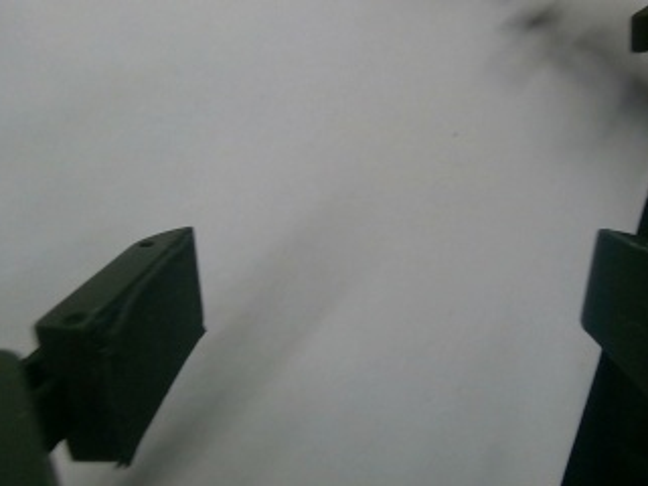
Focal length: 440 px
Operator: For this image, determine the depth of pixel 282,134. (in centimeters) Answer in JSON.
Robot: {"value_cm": 18.6}
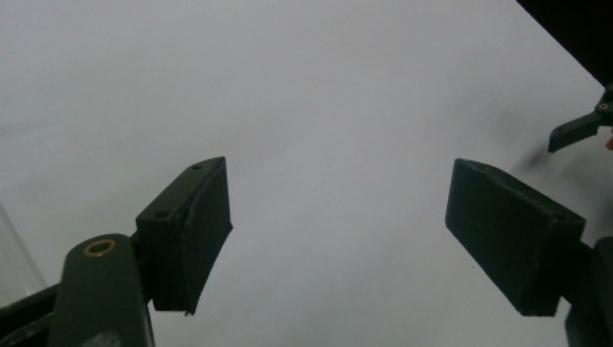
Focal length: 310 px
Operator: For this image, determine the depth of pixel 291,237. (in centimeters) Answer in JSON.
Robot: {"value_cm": 20.9}
